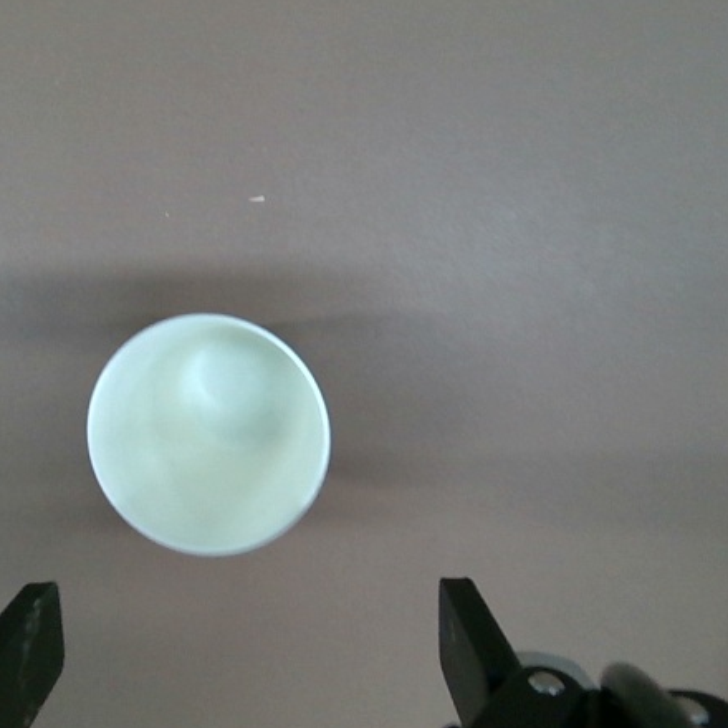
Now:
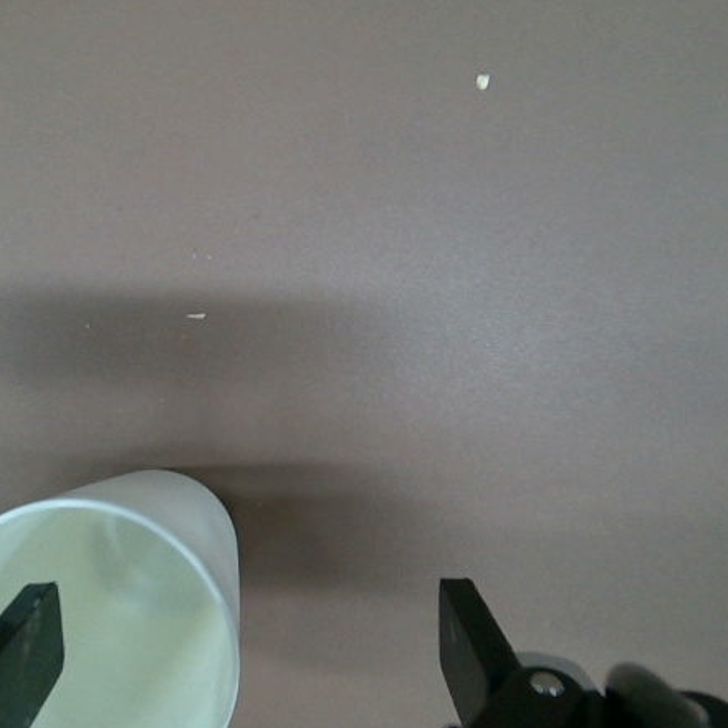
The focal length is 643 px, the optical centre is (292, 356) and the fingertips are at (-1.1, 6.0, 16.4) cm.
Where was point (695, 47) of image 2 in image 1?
out of view
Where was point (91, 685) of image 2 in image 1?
[186, 504]
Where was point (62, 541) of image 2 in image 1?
[165, 380]
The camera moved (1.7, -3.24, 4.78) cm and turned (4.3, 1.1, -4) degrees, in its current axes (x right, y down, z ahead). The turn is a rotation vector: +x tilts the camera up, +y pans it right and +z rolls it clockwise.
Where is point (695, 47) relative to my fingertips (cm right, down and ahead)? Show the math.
Same point in image 1: out of view, so can't triangulate
Estimated depth ≈ 21.3 cm
Right of the camera ≈ 13.6 cm
Down from the camera ≈ -10.4 cm
Offset = (right, down, depth) − fingertips = (13.6, -10.4, 21.3) − (-1.1, 6.0, 16.4) = (14.7, -16.4, 4.9) cm
Between the fingers? no
